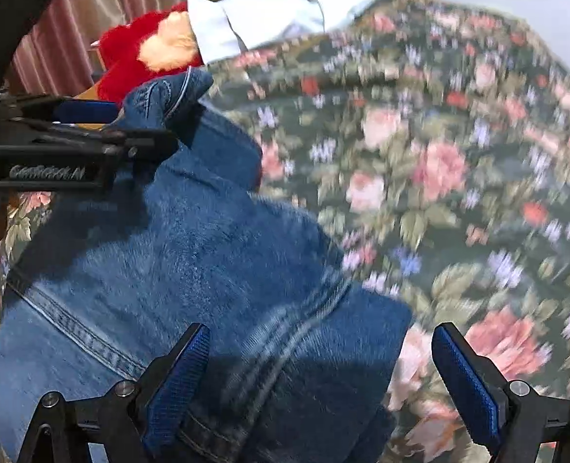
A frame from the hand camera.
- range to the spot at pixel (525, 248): 0.169m
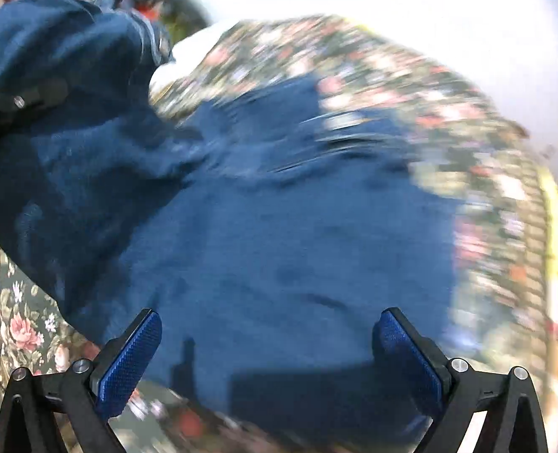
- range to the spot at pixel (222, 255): 0.204m
